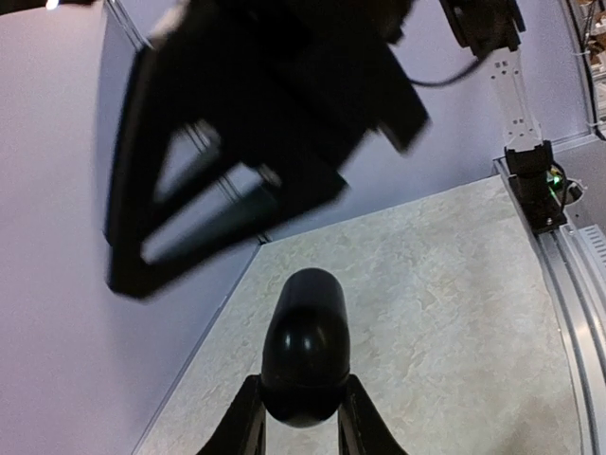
Tell me which of the black pebble-shaped case at (305, 333) and pixel (174, 401) sits nearer to the lens. Tell me briefly. -> the black pebble-shaped case at (305, 333)
Tell me which of pixel (213, 373) and pixel (508, 356) sits nearer to the lens. Tell me briefly. -> pixel (508, 356)
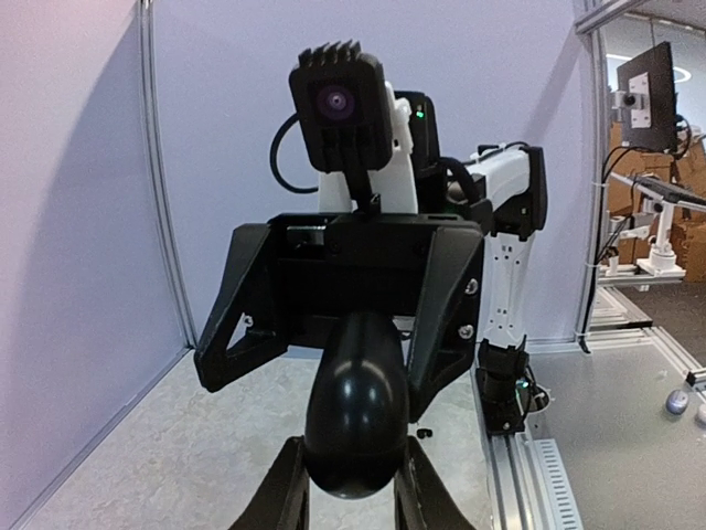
Tell me which of the smooth black rounded case at (355, 403) and pixel (651, 192) sits nearer to the lens. Tell me briefly. -> the smooth black rounded case at (355, 403)
Tell me which of pixel (520, 485) and pixel (119, 88) sits nearer to the lens. Tell me briefly. -> pixel (520, 485)
